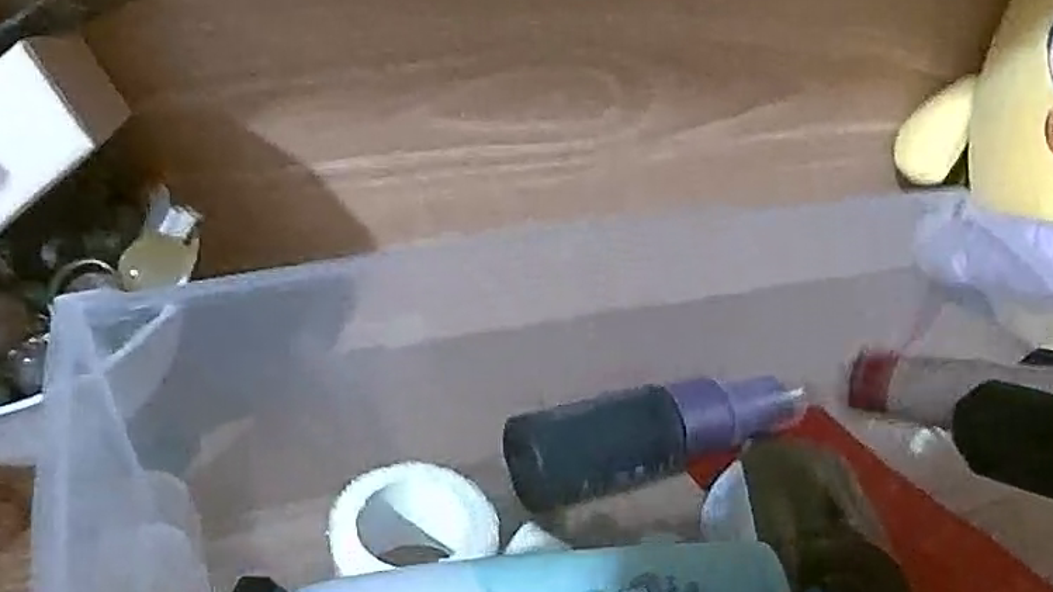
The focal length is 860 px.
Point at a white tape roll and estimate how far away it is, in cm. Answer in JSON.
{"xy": [398, 512], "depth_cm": 20.0}
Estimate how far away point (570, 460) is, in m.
0.218
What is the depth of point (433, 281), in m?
0.195
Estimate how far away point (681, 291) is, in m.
0.226
